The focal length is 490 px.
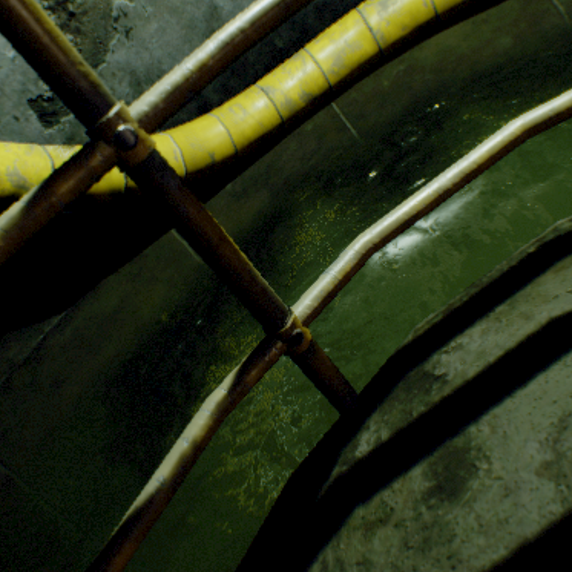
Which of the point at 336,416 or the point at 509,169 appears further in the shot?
the point at 509,169

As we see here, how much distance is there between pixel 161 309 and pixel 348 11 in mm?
2745

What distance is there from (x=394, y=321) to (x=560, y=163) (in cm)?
126

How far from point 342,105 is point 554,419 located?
3.42m

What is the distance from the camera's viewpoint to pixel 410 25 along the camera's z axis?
3.49m

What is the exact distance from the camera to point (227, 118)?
361 centimetres

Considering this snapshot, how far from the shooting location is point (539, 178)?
2.67 metres

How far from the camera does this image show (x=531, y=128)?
3.11 feet

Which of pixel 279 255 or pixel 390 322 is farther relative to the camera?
pixel 279 255

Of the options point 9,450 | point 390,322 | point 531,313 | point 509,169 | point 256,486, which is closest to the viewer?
point 531,313

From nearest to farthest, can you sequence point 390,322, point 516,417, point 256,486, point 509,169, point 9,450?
point 516,417 → point 256,486 → point 390,322 → point 509,169 → point 9,450

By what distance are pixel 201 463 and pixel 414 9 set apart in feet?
10.9

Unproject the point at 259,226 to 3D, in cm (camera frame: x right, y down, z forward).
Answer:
(-20, -45, 359)

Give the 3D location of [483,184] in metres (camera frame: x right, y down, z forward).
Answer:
(1.15, -0.60, 2.87)

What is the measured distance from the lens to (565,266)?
1021 mm

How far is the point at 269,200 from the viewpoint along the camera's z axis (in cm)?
371

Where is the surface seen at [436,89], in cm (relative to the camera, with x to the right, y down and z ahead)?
(108, -142, 348)

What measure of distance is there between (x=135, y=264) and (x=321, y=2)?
2516 millimetres

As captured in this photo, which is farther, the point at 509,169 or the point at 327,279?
the point at 509,169

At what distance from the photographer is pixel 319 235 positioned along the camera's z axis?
10.5ft

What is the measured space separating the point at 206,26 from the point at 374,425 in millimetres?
3590

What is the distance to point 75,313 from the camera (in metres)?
3.62

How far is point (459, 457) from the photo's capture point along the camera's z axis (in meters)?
0.88
